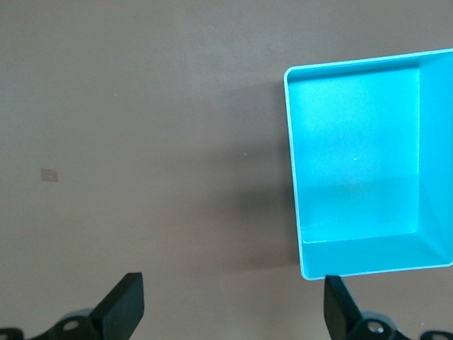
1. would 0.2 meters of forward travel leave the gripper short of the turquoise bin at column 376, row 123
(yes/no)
yes
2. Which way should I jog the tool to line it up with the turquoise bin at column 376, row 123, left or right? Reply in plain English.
Compared with the jaws, the turquoise bin at column 376, row 123 is off to the right.
